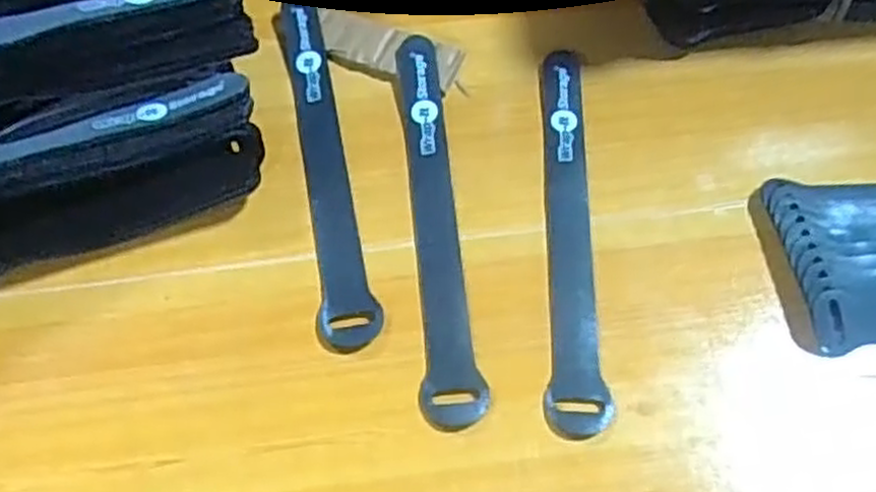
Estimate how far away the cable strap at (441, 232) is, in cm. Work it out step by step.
Endpoints: (423, 35), (454, 432)
Physical size ≈ 19.1 cm
Size in pixels = √((454 − 423)² + (432 − 35)²) = 398 px
Focal length ≈ 800 px
Distance = focal length × physical size ÷ size in pixels = 800 × 19.1 ÷ 398 = 38.4 cm
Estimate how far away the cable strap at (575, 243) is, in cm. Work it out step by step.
Endpoints: (575, 54), (578, 440)
Physical size ≈ 18.6 cm
Size in pixels = √((578 − 575)² + (440 − 54)²) = 386 px
Distance = focal length × physical size ÷ size in pixels = 800 × 18.6 ÷ 386 = 38.5 cm
